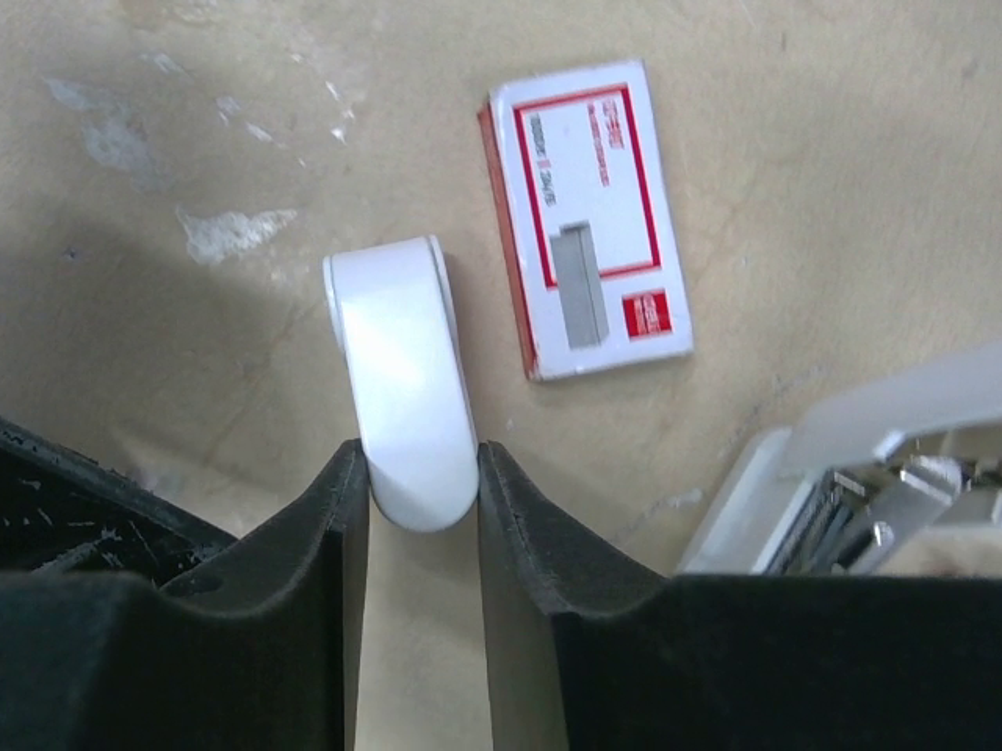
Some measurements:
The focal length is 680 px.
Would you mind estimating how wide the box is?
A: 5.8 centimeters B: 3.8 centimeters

B: 3.8 centimeters

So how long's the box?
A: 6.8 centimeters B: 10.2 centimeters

A: 6.8 centimeters

